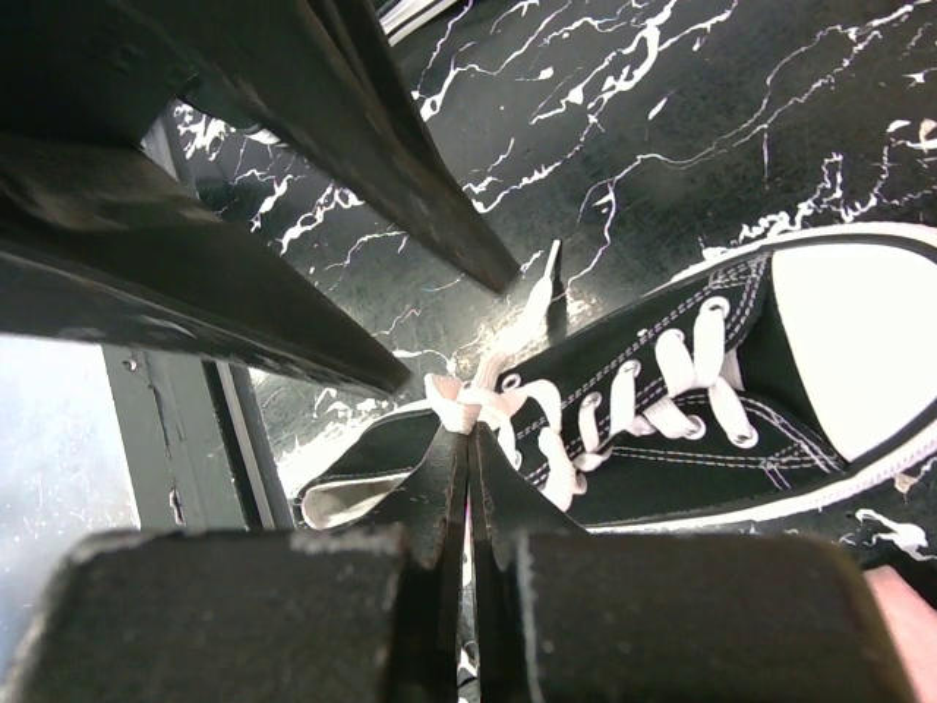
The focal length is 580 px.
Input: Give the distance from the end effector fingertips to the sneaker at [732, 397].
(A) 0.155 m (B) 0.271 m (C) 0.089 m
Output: (C)
